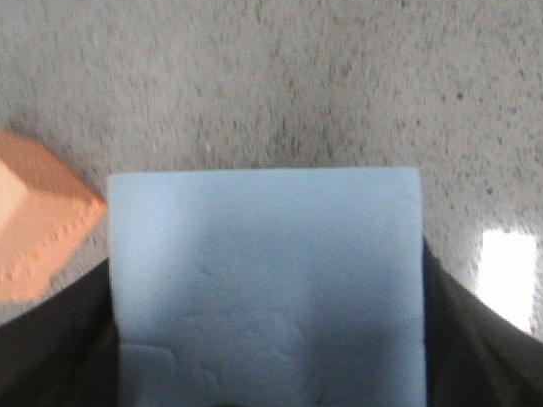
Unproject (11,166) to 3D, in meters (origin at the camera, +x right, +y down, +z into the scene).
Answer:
(-0.115, -0.017, 0.222)

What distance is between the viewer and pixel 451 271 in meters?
0.23

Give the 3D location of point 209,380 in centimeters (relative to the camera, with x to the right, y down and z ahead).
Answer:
(-1.1, 3.1, 8.9)

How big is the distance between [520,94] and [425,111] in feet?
0.14

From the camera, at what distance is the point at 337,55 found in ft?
0.83

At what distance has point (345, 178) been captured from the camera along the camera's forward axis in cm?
8.8

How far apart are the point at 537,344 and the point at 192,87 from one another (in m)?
0.23

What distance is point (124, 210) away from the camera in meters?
0.09

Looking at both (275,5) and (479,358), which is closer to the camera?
(479,358)

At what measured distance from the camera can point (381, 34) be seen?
0.25 meters

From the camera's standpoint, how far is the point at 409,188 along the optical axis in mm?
88

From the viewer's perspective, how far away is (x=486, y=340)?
0.08 metres

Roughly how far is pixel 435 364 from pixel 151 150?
0.21 m

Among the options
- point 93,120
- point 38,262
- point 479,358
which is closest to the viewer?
point 479,358

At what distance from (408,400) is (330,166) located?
165 millimetres

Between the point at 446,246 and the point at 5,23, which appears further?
the point at 5,23

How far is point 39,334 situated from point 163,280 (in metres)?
0.02

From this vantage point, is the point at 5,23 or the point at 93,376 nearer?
the point at 93,376

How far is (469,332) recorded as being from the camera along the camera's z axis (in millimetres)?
82

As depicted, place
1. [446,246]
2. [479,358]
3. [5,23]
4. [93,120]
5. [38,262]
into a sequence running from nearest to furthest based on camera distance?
[479,358] → [446,246] → [38,262] → [93,120] → [5,23]

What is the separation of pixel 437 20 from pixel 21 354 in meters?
0.24

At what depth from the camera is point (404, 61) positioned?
24.4 cm

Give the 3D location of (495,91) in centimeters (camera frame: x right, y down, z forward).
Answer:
(10.7, -5.4, 23.1)
